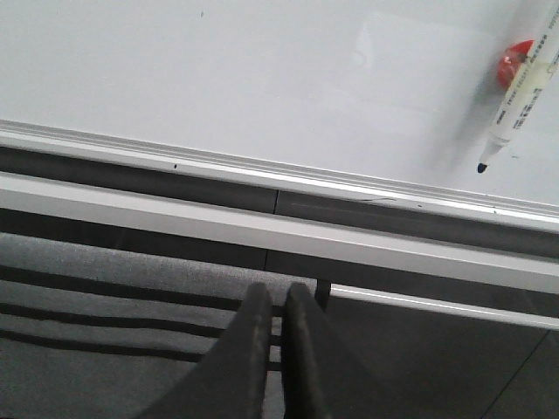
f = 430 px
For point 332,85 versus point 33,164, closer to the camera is point 332,85.
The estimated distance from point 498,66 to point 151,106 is 8.0 inches.
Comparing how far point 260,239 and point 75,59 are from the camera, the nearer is point 75,59.
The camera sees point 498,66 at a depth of 9.4 inches.
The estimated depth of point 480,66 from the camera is 9.5 inches.
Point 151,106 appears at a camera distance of 10.6 inches.
